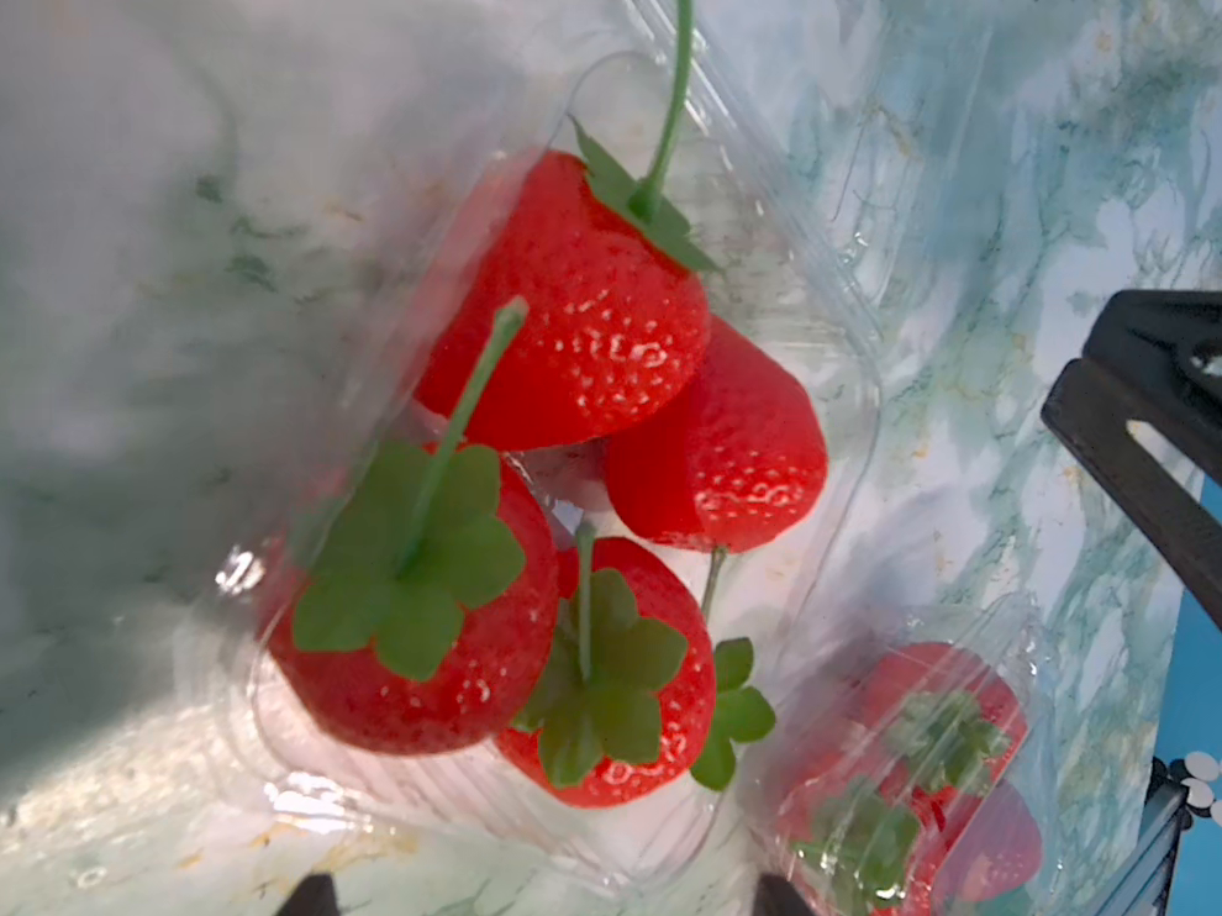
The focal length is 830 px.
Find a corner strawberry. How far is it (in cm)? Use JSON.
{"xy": [410, 642], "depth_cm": 10.5}
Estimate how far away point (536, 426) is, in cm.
12.2
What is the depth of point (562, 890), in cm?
17.6
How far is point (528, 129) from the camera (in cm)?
13.6
